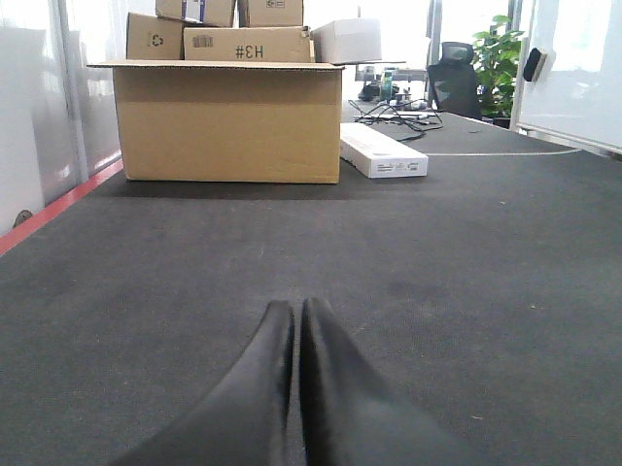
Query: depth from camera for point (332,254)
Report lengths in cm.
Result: 66.0 centimetres
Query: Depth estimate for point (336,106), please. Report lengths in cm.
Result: 96.2 centimetres
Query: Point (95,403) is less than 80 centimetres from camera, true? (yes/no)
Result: yes
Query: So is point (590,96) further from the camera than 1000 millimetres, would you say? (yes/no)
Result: yes
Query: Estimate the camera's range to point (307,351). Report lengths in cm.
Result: 10.4 centimetres
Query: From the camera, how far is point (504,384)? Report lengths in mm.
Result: 400 millimetres
